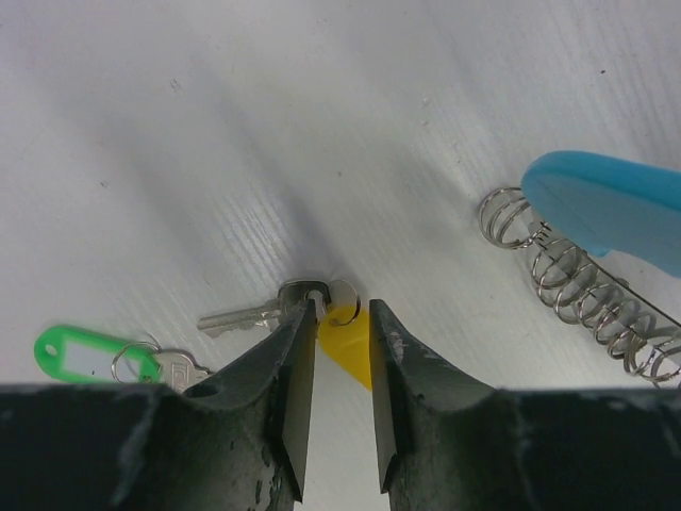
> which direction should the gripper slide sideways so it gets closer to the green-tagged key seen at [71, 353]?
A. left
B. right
A
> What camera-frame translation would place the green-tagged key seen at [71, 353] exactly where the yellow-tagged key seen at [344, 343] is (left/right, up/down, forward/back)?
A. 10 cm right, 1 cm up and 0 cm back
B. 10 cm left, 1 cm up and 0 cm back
A
